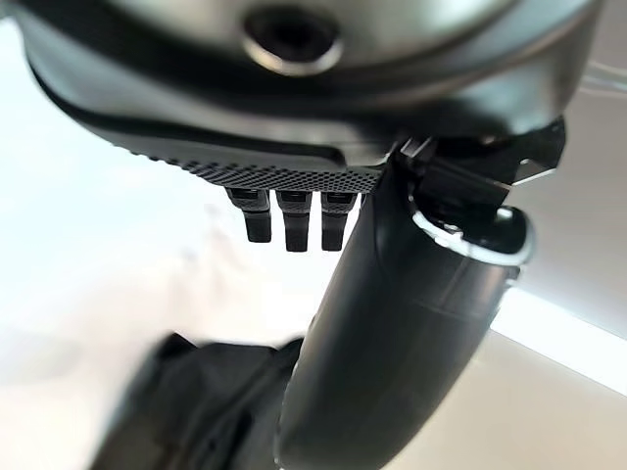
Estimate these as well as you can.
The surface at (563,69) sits 0.049 m from the camera.
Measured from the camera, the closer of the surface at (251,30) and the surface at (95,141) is the surface at (251,30).
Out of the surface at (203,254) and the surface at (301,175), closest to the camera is the surface at (301,175).
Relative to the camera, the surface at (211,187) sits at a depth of 0.199 m.
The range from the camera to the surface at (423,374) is 0.064 m.
